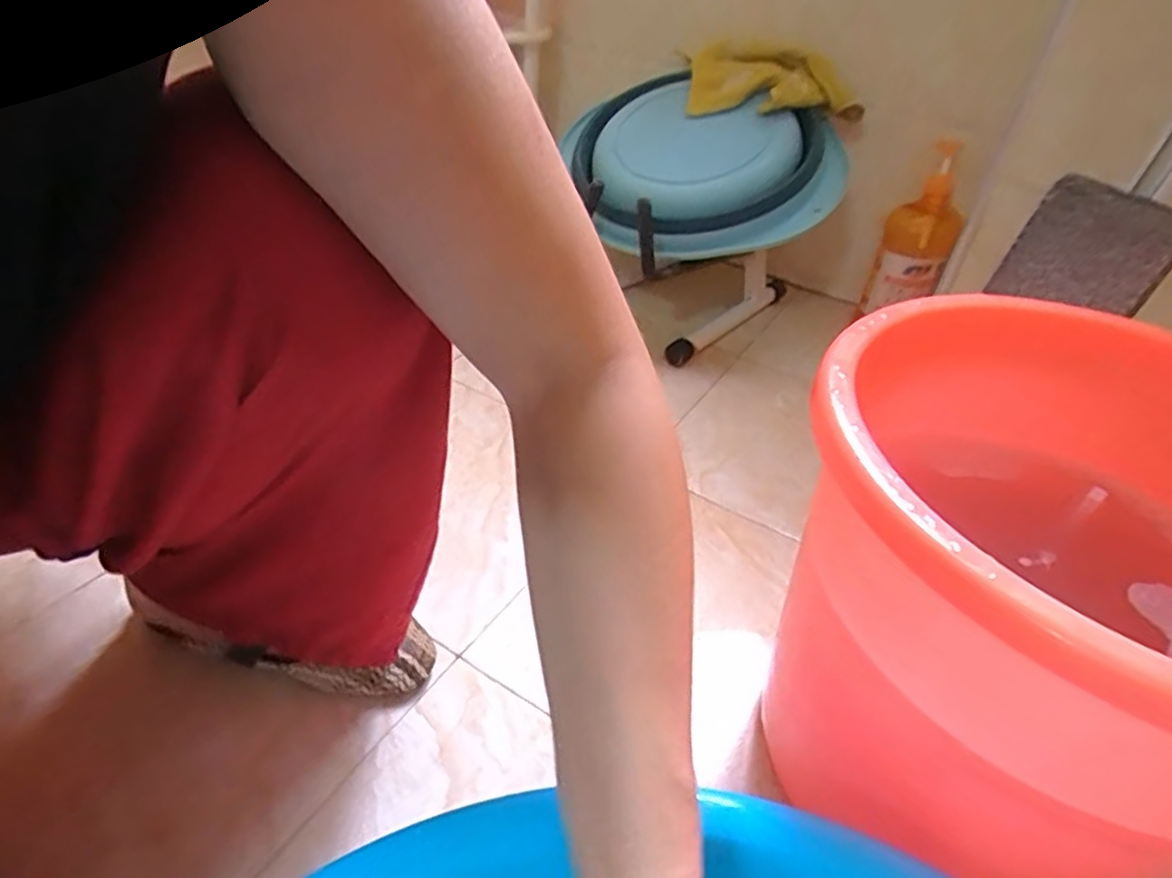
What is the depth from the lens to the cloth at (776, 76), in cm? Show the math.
Edges: (687, 102), (863, 107)
Physical size across the view: about 24.6 cm
Size in the image = sqrt((863 - 687)^2 + (107 - 102)^2) = 176 px
Focal length: about 680 px
Depth = focal length * physical size / size in the image = 680 * 24.6 / 176 = 95.0 cm
